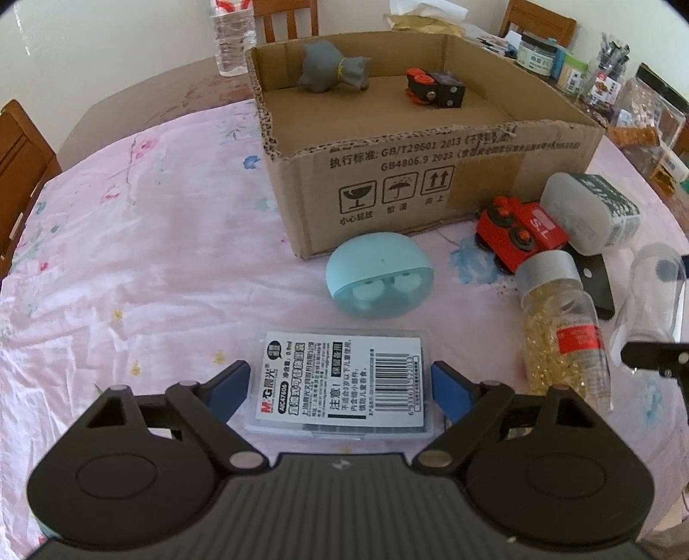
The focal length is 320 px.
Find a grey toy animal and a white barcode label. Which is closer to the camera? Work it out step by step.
Grey toy animal: pixel (326, 69), depth ≈ 27.0 cm
White barcode label: pixel (328, 380), depth ≈ 14.5 cm
Compare the depths: 14.5 < 27.0
Answer: white barcode label
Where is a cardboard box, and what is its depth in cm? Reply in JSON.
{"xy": [357, 162], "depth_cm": 14.2}
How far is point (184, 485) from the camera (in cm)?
4.7
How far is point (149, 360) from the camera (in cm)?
15.8
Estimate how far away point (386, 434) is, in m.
0.131
